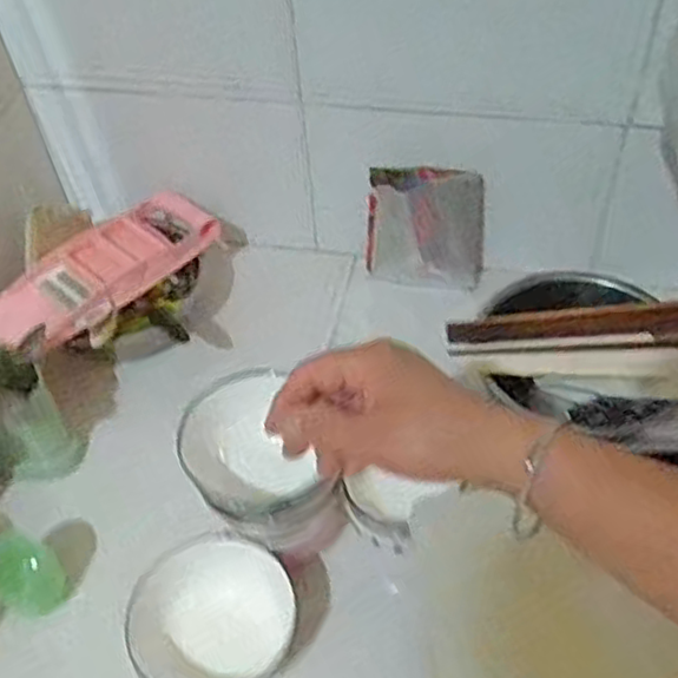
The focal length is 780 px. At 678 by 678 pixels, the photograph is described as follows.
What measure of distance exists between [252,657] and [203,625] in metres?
0.048

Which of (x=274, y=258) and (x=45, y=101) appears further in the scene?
(x=274, y=258)

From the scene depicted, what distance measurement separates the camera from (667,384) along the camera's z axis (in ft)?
2.312

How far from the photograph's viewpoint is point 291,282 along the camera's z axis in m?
0.982

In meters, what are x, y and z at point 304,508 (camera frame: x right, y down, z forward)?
(-0.027, 0.133, 0.609)

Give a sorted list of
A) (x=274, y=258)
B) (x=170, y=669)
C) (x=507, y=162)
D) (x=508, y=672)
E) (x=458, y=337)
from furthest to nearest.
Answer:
(x=274, y=258)
(x=507, y=162)
(x=458, y=337)
(x=170, y=669)
(x=508, y=672)

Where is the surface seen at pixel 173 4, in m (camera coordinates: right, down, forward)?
(-0.167, -0.339, 0.802)

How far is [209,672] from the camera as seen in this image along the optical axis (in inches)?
24.36

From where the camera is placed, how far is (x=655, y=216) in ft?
2.701

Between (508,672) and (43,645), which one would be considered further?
(43,645)

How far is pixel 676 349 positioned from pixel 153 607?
51.1 cm

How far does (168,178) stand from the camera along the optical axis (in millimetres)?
941

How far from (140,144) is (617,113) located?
1.712 feet

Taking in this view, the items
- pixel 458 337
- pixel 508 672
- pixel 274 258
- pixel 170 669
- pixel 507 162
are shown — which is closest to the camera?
pixel 508 672

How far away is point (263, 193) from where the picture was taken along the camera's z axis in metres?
0.941

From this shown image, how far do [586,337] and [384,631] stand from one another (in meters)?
0.325

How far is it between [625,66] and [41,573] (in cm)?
69.0

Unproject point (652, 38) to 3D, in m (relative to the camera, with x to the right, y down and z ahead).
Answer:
(0.276, -0.264, 0.696)

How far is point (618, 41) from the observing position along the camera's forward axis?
0.723 m

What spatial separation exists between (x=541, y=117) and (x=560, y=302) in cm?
19.4

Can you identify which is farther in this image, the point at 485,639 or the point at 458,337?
the point at 458,337

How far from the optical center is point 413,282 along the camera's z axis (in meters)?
0.875

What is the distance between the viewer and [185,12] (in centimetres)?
80.7
